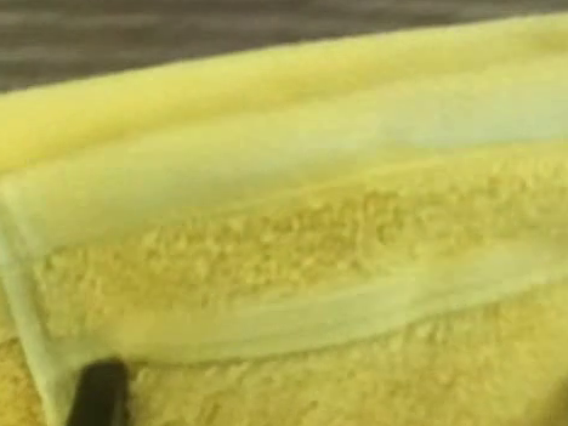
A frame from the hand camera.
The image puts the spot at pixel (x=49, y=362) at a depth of 151 millimetres.
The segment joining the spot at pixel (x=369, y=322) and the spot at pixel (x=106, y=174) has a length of 52 millimetres.
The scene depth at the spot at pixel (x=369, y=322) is 155 millimetres.
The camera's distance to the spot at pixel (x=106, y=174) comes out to 145 millimetres.
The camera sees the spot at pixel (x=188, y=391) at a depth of 155 millimetres.
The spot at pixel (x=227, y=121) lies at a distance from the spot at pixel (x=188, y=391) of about 48 millimetres.
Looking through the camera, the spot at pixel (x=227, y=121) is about 146 millimetres away.
